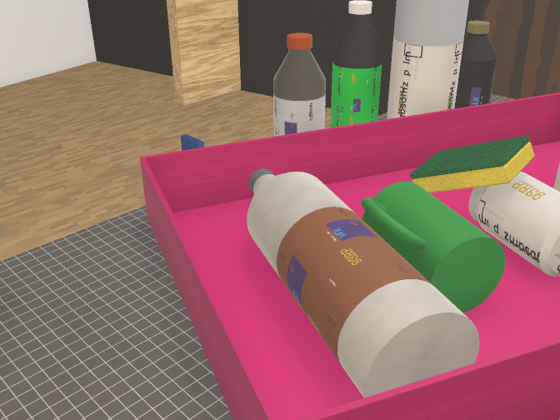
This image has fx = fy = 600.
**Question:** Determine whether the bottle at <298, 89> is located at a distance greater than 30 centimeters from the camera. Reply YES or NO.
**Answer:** YES.

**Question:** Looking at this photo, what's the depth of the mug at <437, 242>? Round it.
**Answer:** 49 centimeters.

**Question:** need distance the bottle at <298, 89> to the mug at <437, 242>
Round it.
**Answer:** 30 centimeters.

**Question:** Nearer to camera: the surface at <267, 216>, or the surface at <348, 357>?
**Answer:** The surface at <348, 357>.

